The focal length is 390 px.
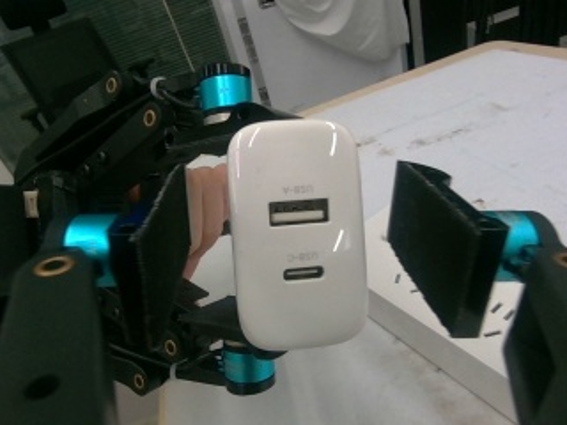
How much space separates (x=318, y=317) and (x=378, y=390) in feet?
0.467

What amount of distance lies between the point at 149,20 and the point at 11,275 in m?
2.454

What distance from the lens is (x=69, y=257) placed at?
0.216 feet

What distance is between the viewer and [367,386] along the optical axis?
208 millimetres

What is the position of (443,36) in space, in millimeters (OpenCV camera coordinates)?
(680, -752, 1674)

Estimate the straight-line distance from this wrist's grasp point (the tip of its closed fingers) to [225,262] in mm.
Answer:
225

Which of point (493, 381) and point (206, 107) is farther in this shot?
point (493, 381)

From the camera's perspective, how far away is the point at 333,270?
0.088 metres

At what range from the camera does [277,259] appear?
0.087m

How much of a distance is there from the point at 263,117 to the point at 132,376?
0.094 m

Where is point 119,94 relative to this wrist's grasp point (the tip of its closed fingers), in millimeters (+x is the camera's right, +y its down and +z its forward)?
(-54, -44, 7)

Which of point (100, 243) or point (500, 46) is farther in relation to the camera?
point (500, 46)

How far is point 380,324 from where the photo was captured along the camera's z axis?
237 mm

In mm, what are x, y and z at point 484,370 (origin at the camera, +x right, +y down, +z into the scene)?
(89, 70, 175)

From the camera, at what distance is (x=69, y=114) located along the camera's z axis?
12.9 centimetres

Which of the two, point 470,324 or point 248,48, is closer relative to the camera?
point 470,324

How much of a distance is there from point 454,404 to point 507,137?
27.7 cm

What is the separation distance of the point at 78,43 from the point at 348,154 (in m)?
2.377

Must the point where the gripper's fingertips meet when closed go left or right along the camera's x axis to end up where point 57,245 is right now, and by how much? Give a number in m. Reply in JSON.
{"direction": "left", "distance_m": 0.046}

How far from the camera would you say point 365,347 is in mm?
228

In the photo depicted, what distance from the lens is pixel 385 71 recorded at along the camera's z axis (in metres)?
1.810

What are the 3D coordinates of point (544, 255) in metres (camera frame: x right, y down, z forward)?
(0.046, 0.008, 0.071)

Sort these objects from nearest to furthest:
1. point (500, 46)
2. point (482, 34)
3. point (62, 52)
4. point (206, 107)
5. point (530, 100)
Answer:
1. point (206, 107)
2. point (530, 100)
3. point (500, 46)
4. point (482, 34)
5. point (62, 52)

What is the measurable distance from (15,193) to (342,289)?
4.54 inches

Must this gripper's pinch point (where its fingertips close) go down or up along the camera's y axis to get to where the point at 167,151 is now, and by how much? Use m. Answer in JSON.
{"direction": "up", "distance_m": 0.025}

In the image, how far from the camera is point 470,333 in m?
0.078

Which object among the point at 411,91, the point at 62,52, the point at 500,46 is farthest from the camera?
the point at 62,52
